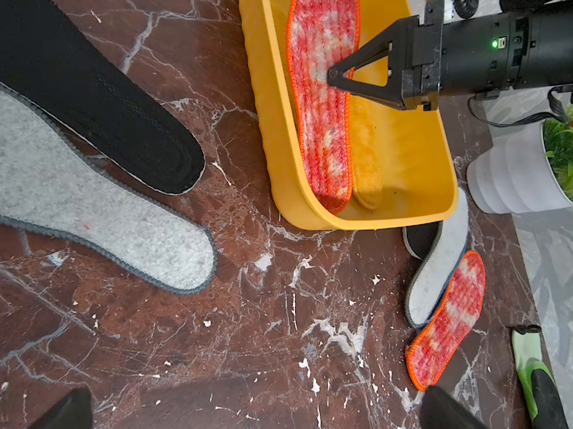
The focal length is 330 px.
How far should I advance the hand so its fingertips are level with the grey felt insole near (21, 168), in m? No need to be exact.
0.16
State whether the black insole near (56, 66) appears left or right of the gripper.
left
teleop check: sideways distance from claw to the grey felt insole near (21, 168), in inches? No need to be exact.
left by 6
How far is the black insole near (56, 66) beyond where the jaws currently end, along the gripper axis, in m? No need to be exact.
0.21
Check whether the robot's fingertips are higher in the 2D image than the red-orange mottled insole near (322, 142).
no
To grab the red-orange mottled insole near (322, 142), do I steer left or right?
right
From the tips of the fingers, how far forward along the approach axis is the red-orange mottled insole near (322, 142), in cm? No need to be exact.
28
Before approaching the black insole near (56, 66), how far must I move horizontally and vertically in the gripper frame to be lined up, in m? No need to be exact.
left by 0.16, up by 0.07
